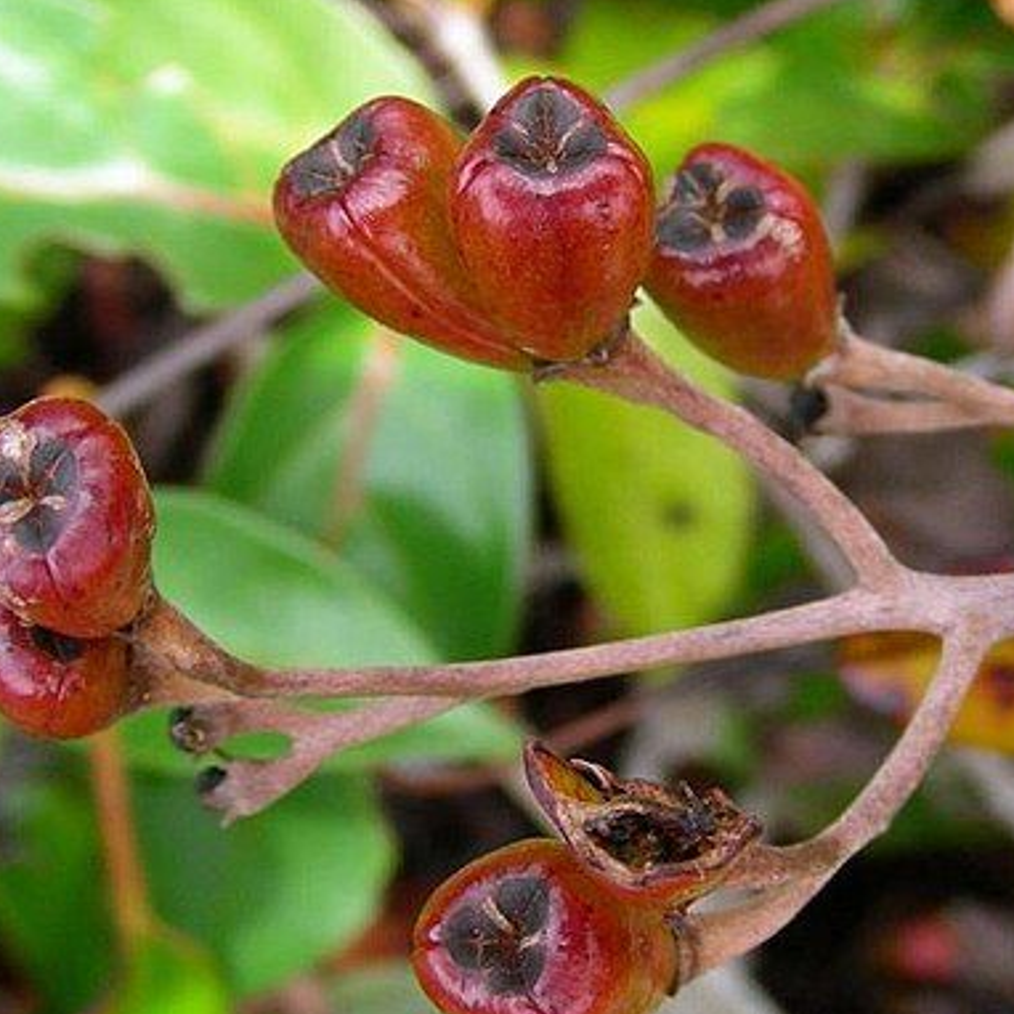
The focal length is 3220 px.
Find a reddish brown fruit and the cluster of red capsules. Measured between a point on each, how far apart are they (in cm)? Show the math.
Reddish brown fruit: at (553, 218), depth ≈ 11.8 cm
Cluster of red capsules: at (558, 237), depth ≈ 11.9 cm
Gap across the image ≈ 0.1 cm
Depth gap = 11.9 - 11.8 = 0.1 cm
Straight-line distance = √(gap across the image² + depth gap²) = √(0.1² + 0.1²) = 0.1 cm
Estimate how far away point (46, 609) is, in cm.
12.0
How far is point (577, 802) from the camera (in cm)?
11.6
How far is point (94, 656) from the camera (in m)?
0.12
